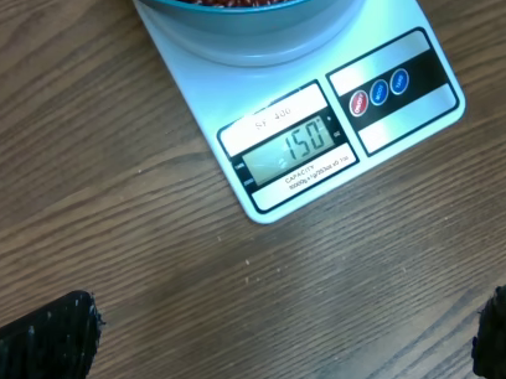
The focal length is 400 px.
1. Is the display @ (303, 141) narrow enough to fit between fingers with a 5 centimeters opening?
yep
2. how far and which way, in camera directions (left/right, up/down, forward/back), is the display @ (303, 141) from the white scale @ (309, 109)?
0.4 centimeters to the left, 1.9 centimeters down, 0.1 centimeters forward
